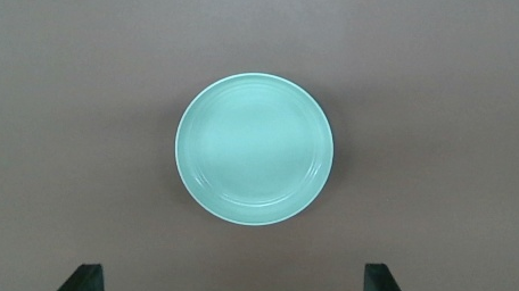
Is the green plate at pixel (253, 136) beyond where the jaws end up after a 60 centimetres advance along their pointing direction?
No
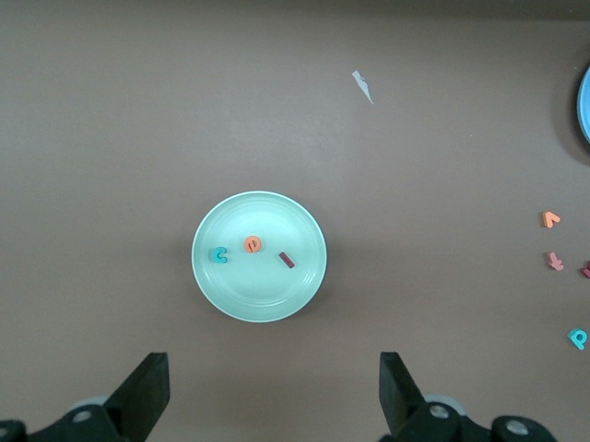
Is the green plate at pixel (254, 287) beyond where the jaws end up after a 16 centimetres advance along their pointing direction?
Yes
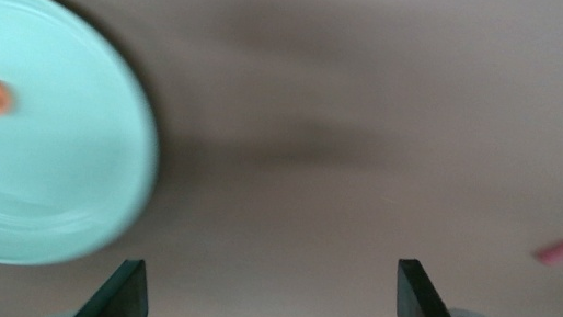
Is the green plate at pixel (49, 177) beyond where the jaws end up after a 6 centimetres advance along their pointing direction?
Yes
